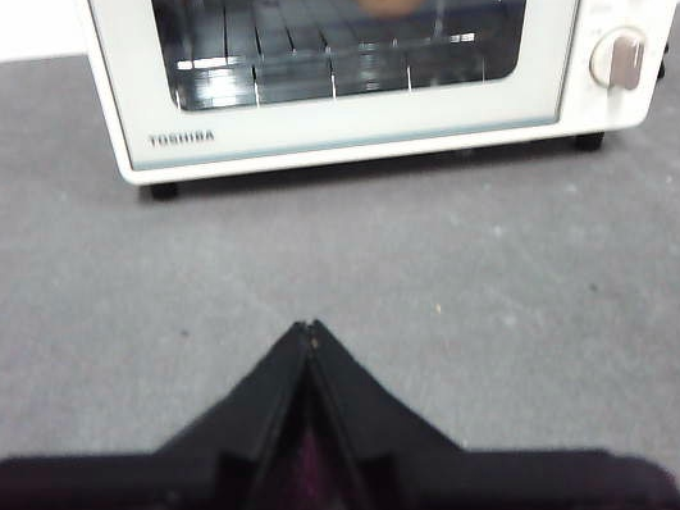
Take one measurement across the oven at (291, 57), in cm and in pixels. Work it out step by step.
True span ≈ 36.4 cm
Opposite edges: (89, 57), (665, 57)
Apparent span = 665 - 89 = 576 px
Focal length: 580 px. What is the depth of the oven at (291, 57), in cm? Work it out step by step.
Distance = focal length × true span / apparent span = 580 × 36.4 / 576 = 36.7 cm
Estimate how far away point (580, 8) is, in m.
0.36
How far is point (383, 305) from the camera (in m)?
0.31
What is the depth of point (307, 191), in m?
0.42
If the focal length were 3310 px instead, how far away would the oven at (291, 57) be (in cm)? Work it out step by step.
Distance = focal length × true span / apparent span = 3310 × 36.4 / 576 = 209.2 cm
